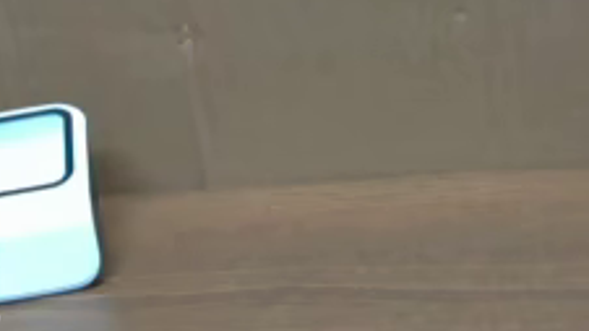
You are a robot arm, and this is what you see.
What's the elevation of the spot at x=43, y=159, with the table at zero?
The spot at x=43, y=159 is 7 centimetres above the table.

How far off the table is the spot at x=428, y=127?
Measured up from the table, the spot at x=428, y=127 is at 3 centimetres.

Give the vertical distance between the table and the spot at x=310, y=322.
The spot at x=310, y=322 is 0 centimetres above the table.

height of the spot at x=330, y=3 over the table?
The spot at x=330, y=3 is 13 centimetres above the table.

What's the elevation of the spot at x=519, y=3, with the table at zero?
Relative to the table, the height of the spot at x=519, y=3 is 12 centimetres.

